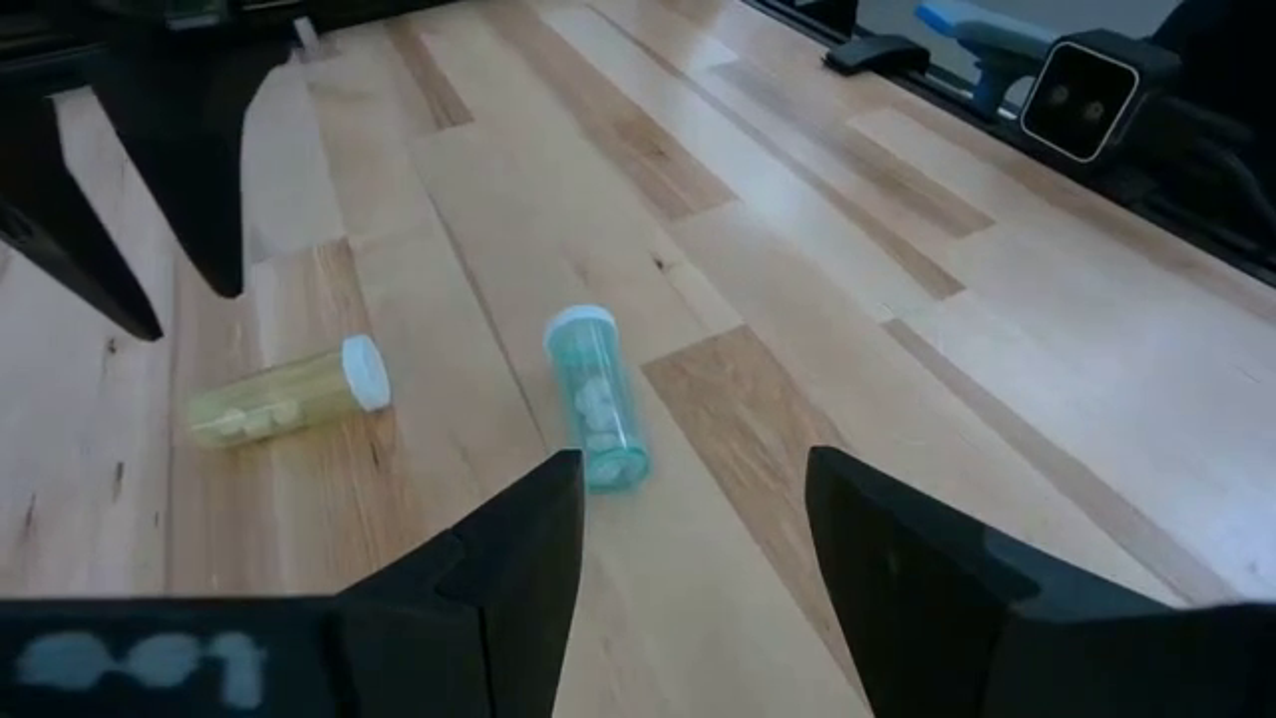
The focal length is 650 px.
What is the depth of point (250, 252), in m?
0.31
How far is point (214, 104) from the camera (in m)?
0.18
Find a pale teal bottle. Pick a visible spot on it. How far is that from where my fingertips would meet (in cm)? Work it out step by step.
Where the fingertips would meet: at (702, 478), depth ≈ 11.0 cm
Pale teal bottle: at (583, 338), depth ≈ 22.3 cm
Forward = object depth - fingertip depth = 22.3 - 11.0 = 11.3 cm
Right of the fingertips ≈ -3.1 cm
Down from the fingertips ≈ -2.9 cm
Distance = √(forward² + right² + down²) = √(11.3² + (-3.1)² + (-2.9)²) = 12.1 cm
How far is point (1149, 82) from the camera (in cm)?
26.6
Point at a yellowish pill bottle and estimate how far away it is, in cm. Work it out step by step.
Pixel: (300, 395)
Opposite edges: (188, 417), (383, 368)
Size in the image = √((383 - 188)² + (417 - 368)²) = 201 px
Real size ≈ 7.0 cm
Distance from the camera = focal length · real size / size in the image = 650 · 7.0 / 201 = 22.6 cm
